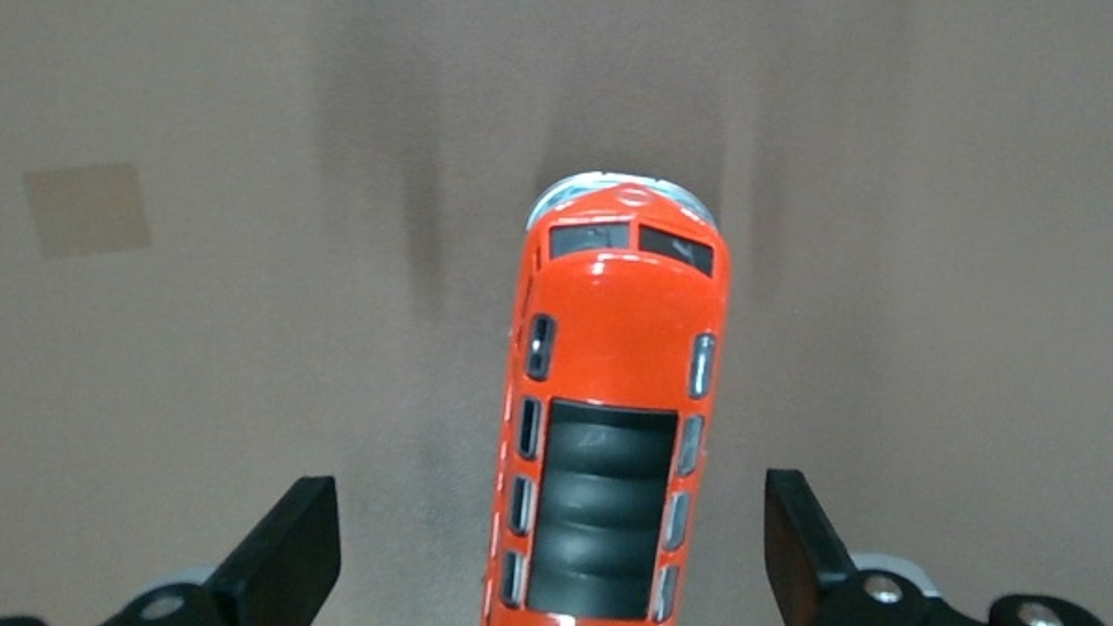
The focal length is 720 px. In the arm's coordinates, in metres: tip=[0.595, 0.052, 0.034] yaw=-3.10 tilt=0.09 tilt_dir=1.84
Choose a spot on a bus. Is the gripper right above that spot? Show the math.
Bus: at (605, 438)
Spot straight below the gripper: (556, 487)
Offset right in the picture ≈ 0.011 m
Offset up in the picture ≈ 0.017 m
Picture right, in the arm's axes = (cos(yaw), sin(yaw)) = (cos(-3.10), sin(-3.10)) = (-0.999, -0.042)
Picture up, in the arm's axes = (-sin(yaw), cos(yaw)) = (0.042, -0.999)
Move = offset right × picture right + offset up × picture up = 0.011 × (-0.999, -0.042) + 0.017 × (0.042, -0.999) = (-0.010, -0.017) m
Target = tip + move = (0.595, 0.052) + (-0.010, -0.017) = (0.585, 0.035) m
Distance to move = √((-0.010)² + (-0.017)²) = 0.01972 m
Lined up (within 0.02 m)? 0.01972 < 0.02, so yes
